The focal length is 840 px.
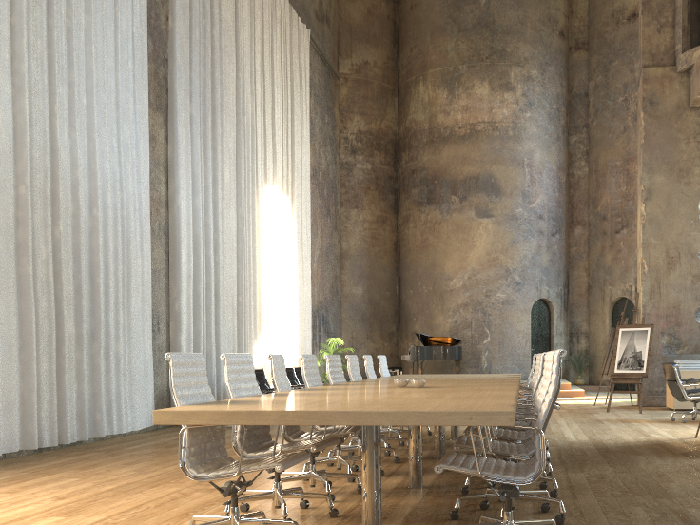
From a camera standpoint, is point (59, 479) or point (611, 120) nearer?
point (59, 479)

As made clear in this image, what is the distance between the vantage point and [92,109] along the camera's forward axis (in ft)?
33.6

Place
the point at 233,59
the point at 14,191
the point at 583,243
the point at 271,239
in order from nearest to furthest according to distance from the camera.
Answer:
the point at 14,191 < the point at 233,59 < the point at 271,239 < the point at 583,243

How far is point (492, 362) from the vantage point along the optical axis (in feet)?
74.3

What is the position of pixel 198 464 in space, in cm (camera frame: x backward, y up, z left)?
(-414, -101, 76)

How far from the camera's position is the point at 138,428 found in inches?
428

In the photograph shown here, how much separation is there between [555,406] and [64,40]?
309 inches

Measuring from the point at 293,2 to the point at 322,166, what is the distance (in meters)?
4.08

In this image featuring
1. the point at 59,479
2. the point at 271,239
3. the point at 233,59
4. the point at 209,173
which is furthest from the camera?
the point at 271,239

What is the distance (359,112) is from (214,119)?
10984 mm

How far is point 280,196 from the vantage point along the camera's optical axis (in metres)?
17.8

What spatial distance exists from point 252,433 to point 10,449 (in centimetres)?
421

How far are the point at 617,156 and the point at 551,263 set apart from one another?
341 cm

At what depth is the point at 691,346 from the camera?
51.1 ft

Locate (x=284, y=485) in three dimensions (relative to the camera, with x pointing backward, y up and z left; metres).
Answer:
(-6.36, -1.72, 0.51)

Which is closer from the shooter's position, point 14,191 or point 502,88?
point 14,191

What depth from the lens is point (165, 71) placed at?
12846mm

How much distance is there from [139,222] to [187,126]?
2341 millimetres

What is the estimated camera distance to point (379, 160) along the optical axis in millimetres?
24987

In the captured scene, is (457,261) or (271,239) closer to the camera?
(271,239)

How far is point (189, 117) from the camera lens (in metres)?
13.2

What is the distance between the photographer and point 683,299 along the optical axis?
1571 centimetres

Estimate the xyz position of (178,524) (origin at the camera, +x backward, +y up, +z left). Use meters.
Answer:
(-4.89, -1.56, 1.03)
